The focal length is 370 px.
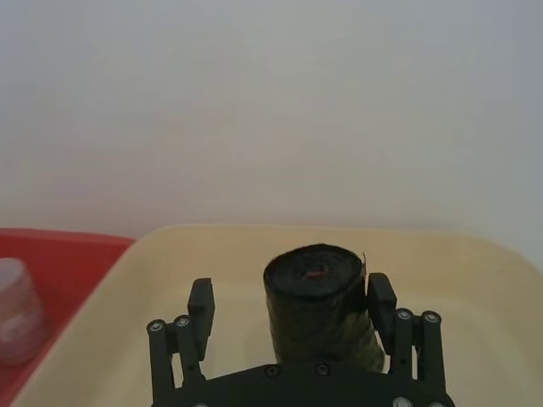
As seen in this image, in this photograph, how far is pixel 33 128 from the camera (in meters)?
0.393

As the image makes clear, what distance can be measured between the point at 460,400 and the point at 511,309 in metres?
0.104

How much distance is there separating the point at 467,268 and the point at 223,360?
252 mm

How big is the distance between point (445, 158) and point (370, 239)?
11.1 cm

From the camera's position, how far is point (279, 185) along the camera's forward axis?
39.6 cm

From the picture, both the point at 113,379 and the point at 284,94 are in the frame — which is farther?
the point at 284,94

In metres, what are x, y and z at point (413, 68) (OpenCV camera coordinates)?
(0.127, -0.121, 0.330)

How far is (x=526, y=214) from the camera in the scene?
0.386 meters

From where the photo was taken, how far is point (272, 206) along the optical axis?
40.9cm

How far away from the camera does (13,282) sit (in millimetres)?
291

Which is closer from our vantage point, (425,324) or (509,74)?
(425,324)

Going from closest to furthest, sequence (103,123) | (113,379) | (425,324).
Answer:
(425,324) < (113,379) < (103,123)

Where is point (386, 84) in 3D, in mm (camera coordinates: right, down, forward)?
(106, -109, 338)

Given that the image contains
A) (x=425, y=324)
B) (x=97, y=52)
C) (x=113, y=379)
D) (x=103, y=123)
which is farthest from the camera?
(x=103, y=123)

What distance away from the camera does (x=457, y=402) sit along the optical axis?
287 mm

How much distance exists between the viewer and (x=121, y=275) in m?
0.325

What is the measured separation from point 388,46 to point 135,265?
0.303 metres

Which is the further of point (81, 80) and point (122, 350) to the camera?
point (81, 80)

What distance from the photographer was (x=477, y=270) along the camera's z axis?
0.362 meters

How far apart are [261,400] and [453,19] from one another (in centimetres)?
33.4

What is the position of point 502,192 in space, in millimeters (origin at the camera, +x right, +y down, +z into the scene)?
(238, -11, 378)

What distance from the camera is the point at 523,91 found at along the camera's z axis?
1.084 ft

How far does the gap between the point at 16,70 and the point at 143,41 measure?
137 mm
